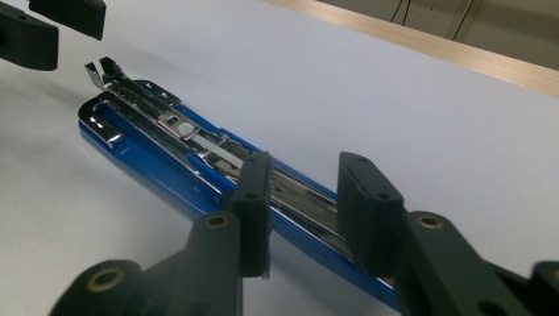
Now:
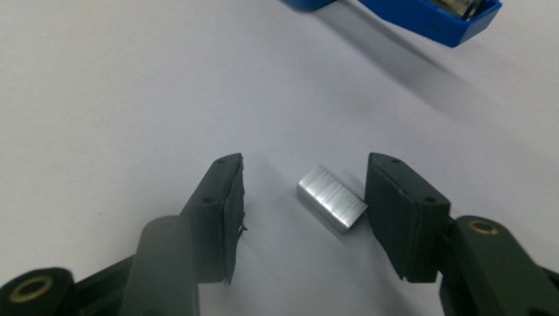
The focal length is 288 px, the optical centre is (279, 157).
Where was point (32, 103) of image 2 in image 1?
out of view
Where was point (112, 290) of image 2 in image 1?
on the gripper
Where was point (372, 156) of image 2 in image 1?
on the gripper
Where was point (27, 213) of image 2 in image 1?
out of view
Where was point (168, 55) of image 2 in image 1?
out of view
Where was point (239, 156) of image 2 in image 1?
on the gripper
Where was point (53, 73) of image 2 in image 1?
out of view
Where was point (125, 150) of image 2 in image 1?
out of view
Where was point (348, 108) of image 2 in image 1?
out of view
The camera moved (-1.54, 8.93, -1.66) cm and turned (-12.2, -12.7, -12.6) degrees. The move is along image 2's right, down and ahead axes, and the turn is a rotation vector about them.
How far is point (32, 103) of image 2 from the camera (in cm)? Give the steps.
Same point in image 1: out of view, so can't triangulate
Estimated depth ≈ 14.0 cm
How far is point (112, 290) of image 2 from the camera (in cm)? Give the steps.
Same point in image 1: it moves with the camera, so can't triangulate
Estimated depth ≈ 5.8 cm
